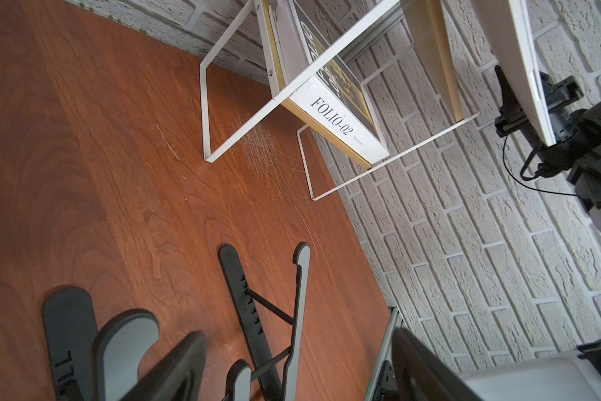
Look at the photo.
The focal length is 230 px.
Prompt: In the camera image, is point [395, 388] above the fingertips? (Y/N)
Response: N.

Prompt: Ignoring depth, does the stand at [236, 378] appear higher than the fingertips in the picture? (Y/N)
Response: N.

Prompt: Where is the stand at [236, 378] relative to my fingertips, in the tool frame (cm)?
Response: It's 5.5 cm to the left, 12.4 cm down and 5.1 cm forward in the gripper's frame.

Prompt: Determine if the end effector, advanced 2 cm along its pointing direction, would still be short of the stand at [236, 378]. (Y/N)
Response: Y

